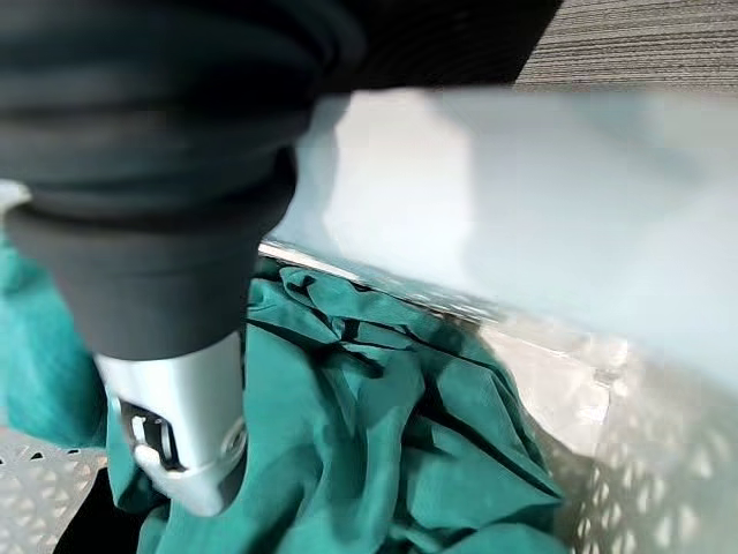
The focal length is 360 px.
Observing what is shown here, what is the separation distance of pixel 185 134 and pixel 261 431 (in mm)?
143

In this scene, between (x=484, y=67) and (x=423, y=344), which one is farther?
(x=423, y=344)

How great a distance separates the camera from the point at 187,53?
0.040m

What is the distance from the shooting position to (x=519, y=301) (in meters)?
0.063

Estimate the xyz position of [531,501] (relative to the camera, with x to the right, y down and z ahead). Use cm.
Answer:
(7.2, 8.3, 14.6)

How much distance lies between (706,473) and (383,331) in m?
0.121

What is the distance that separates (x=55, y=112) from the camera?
0.125 feet

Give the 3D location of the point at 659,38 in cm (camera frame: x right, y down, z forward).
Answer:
(43.5, -36.1, 50.3)

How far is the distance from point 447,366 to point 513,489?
5.7 cm

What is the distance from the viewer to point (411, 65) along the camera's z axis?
0.073 metres

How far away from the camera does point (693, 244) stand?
46mm

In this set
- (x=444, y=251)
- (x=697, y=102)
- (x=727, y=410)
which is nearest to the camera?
(x=697, y=102)

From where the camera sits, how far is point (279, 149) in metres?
0.055

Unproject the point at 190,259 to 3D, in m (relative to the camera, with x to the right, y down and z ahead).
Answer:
(-0.021, -0.005, 0.048)

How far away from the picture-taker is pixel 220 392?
62 millimetres

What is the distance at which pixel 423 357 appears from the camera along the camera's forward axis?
0.597 feet

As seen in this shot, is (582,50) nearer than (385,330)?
No

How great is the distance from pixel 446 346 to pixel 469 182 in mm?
146

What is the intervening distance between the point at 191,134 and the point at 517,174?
0.042 metres

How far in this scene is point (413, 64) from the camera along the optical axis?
0.240 ft

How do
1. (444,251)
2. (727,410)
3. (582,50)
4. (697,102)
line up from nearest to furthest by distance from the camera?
(697,102) → (444,251) → (727,410) → (582,50)

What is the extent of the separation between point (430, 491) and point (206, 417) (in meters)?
0.113

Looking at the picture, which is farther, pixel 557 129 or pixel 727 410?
pixel 727 410
